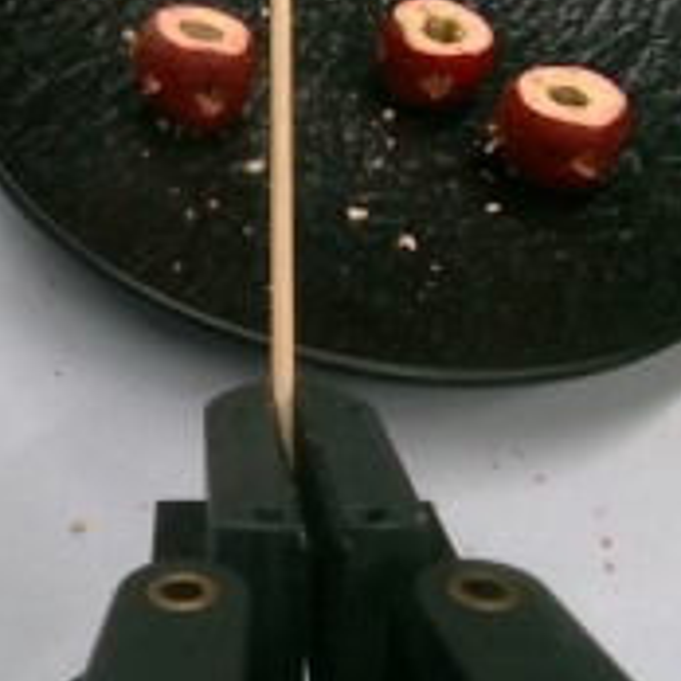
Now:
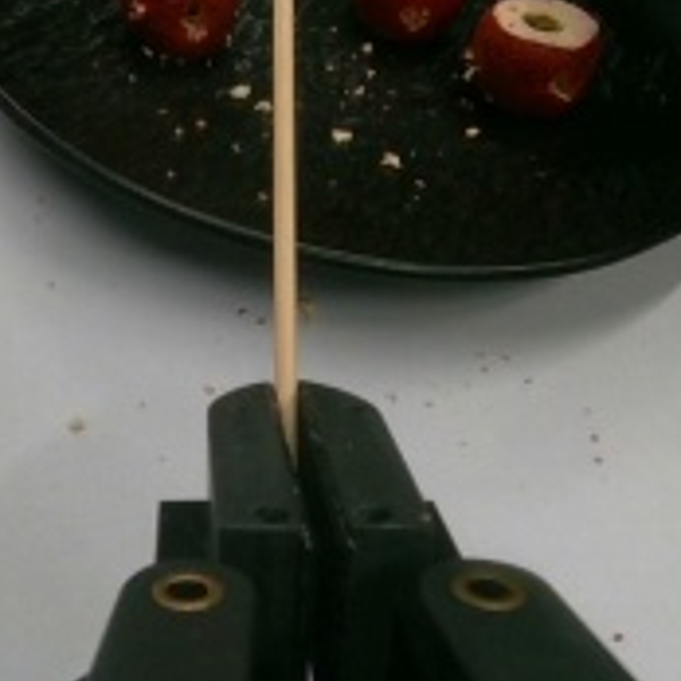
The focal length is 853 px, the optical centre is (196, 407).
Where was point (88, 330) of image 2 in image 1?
[92, 423]
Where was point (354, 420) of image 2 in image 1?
on the gripper
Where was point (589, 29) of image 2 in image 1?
[615, 104]
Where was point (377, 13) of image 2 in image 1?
[399, 80]
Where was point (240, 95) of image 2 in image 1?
[255, 170]
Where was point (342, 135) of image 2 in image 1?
[358, 212]
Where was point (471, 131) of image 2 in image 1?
[491, 207]
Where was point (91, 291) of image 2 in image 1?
[98, 380]
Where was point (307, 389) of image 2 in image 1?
on the gripper
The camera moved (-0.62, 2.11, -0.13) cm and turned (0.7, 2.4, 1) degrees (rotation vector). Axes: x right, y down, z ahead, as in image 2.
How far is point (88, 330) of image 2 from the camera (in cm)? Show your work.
Match in image 1: (92, 423)
Lens distortion: small
Corrected for the turn = (92, 423) rotated by (-0.7, -2.4, -1) degrees = (56, 436)
Shift in y = 436 − 330 = 106 px
Pixels from centre = 436 − 407 = 29 px
Depth = (focal length × move down − pixels from centre × move ahead) ÷ shift = (853 × 2.11 − 29 × (-0.13)) ÷ 106 = (1799.83 − (-3.77)) ÷ 106 = 1803.6 ÷ 106 = 17.0 cm
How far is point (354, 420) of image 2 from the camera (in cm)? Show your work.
Match in image 1: it moves with the camera, so can't triangulate
Depth by eye ≈ 9.5 cm
